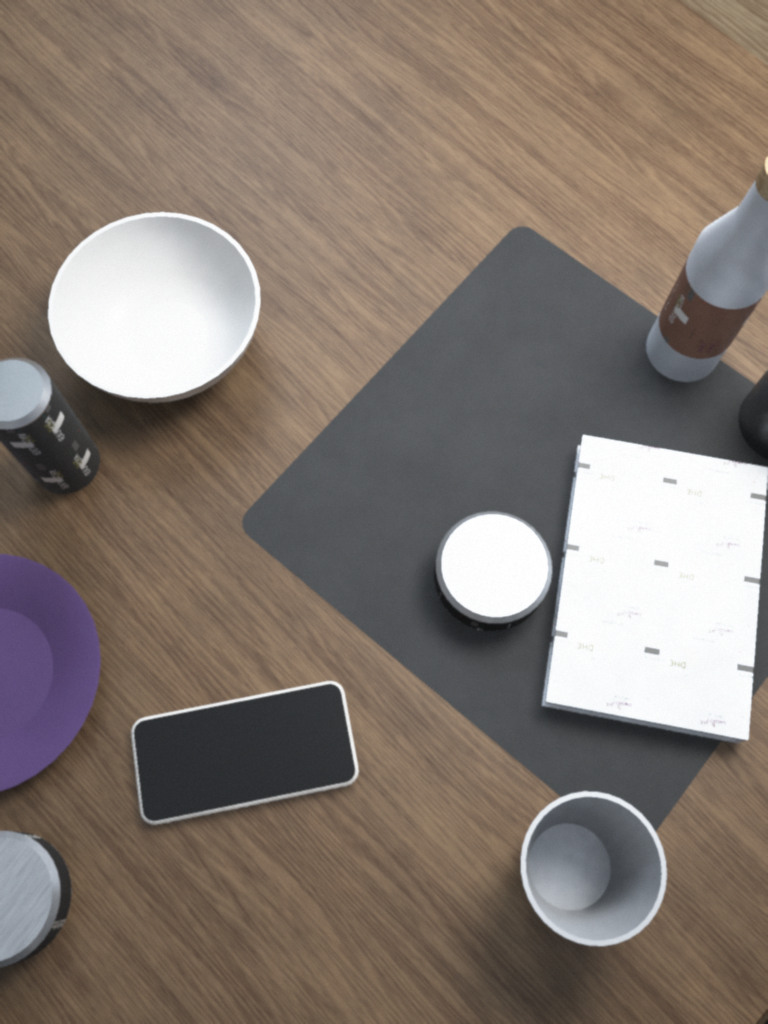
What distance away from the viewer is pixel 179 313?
84.1 cm

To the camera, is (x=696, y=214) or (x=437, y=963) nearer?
(x=437, y=963)

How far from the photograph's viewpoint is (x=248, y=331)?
2.625ft

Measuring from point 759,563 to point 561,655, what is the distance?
0.545 ft

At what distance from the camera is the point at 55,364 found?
32.65 inches

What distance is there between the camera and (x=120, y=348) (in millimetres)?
828

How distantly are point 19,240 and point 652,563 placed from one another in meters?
0.589

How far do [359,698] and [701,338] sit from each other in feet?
1.213

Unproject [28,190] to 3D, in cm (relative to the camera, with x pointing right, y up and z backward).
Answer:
(-31.0, 28.0, -88.4)

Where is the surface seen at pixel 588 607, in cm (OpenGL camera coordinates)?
(15.0, -7.0, -74.2)

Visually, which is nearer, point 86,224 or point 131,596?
point 131,596

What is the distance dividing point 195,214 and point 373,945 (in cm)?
60.3

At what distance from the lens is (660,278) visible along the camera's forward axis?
85.8 centimetres

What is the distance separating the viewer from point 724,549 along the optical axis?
29.79 inches

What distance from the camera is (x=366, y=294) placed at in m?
0.852

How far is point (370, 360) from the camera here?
832mm

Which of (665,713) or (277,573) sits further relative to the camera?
(277,573)

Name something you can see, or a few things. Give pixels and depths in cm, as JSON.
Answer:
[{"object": "cup", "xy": [593, 868], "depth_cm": 70.0}, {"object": "book", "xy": [659, 590], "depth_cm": 74.6}]
